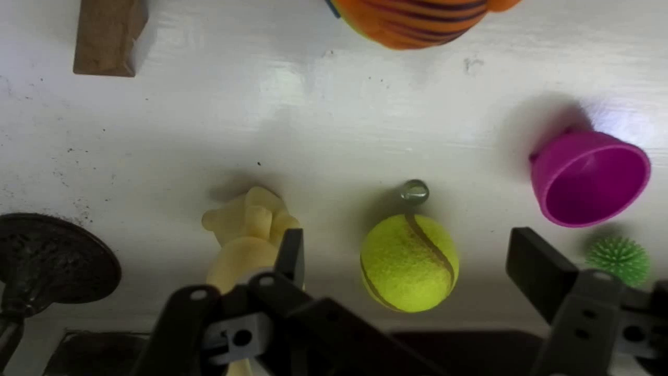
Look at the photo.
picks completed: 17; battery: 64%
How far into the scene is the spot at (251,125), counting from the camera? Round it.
The spot at (251,125) has a depth from the camera of 9 inches.
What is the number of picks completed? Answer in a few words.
17 picks
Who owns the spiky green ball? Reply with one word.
Unknown
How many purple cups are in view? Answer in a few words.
One purple cup
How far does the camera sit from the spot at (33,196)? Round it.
The spot at (33,196) has a depth from the camera of 10 inches.
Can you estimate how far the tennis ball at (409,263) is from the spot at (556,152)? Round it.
The straight-line distance between the spot at (556,152) and the tennis ball at (409,263) is 4 inches.
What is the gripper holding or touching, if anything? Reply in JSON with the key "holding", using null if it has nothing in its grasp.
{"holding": null}
